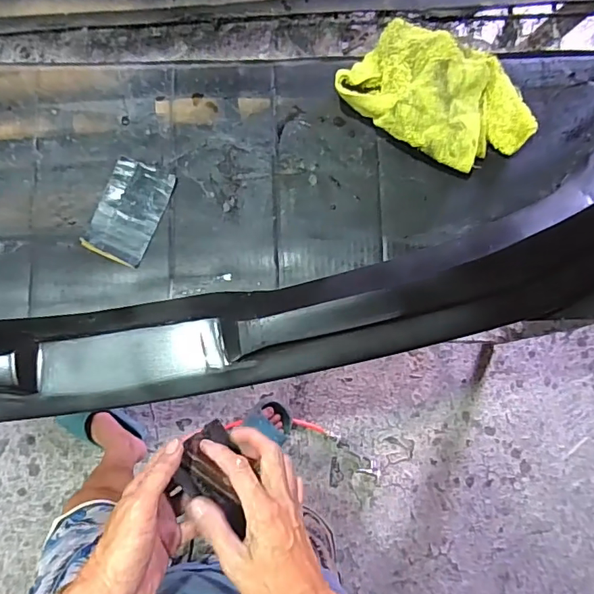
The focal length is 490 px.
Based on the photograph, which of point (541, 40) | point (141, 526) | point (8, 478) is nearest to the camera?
point (141, 526)

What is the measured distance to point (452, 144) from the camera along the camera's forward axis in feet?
1.757

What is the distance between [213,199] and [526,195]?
36.1 cm

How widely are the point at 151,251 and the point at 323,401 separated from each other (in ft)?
2.832

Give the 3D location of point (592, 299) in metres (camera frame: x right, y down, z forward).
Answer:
(0.339, 0.003, 0.565)

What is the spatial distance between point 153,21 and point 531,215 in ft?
1.635

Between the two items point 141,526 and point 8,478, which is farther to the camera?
point 8,478

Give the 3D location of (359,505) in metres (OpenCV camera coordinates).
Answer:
(0.166, 0.551, 1.297)

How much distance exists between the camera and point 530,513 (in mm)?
1351

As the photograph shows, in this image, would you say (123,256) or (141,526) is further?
(123,256)

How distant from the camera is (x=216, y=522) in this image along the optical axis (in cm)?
40.0

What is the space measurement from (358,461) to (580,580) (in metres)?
0.698

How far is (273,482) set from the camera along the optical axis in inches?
16.66

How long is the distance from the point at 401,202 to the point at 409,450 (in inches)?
36.87

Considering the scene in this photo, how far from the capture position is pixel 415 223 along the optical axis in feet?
1.863

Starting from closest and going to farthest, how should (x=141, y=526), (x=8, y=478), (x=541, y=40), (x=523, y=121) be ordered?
(x=141, y=526)
(x=523, y=121)
(x=541, y=40)
(x=8, y=478)

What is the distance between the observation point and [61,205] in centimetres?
56.0

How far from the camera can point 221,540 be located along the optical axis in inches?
15.43

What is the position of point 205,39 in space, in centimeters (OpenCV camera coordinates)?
(-11.3, -31.6, 60.2)

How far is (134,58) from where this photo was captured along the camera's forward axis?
598 mm

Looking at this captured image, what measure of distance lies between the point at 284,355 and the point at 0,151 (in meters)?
0.405

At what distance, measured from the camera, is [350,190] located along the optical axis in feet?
1.866

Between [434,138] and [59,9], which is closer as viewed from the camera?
[434,138]
